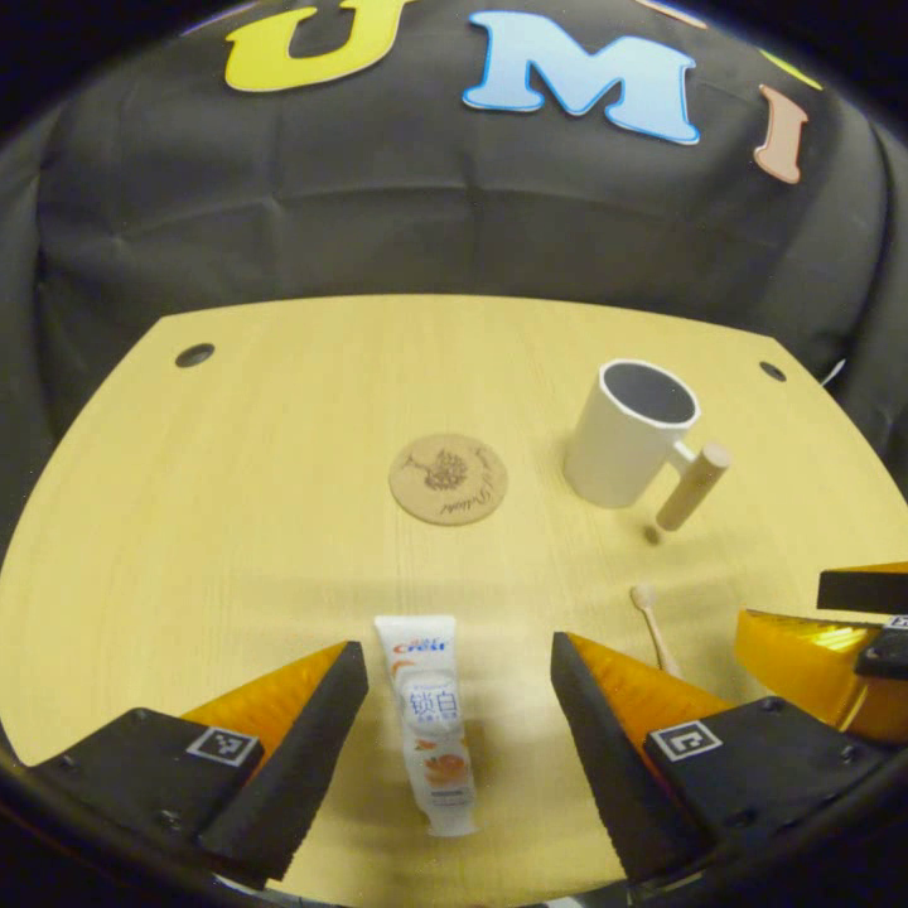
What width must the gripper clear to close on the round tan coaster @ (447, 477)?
Around 9 cm.
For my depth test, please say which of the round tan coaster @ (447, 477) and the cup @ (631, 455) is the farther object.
The round tan coaster.
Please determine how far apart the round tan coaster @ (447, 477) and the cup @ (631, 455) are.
Around 14 cm.
